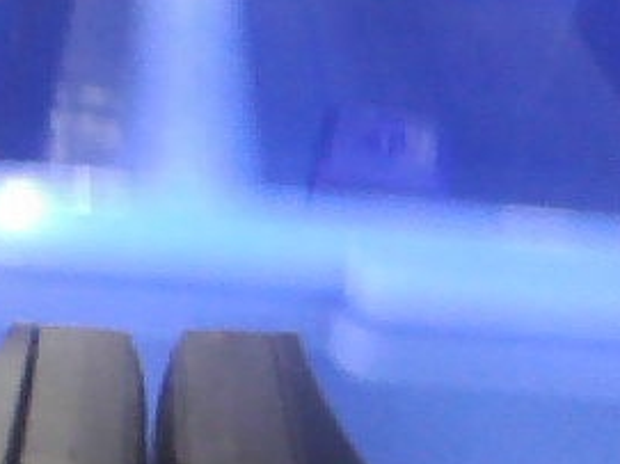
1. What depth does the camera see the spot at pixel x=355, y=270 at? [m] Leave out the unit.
0.19
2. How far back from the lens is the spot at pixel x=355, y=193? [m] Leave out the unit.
0.38
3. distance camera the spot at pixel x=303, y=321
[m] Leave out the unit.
0.19
